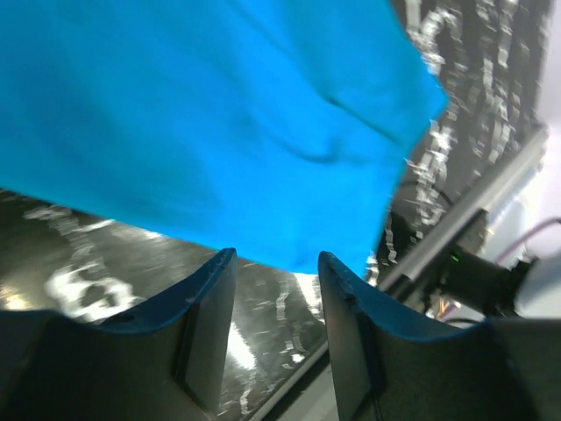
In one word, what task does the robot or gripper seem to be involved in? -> Folding
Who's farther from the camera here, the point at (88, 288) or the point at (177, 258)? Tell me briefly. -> the point at (177, 258)
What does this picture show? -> A black two-fingered gripper is held over a bright blue piece of fabric lying on a dark surface with a white pattern.
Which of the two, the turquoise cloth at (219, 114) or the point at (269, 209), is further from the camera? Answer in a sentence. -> It's the point at (269, 209).
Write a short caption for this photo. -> Gripper above a blue cloth
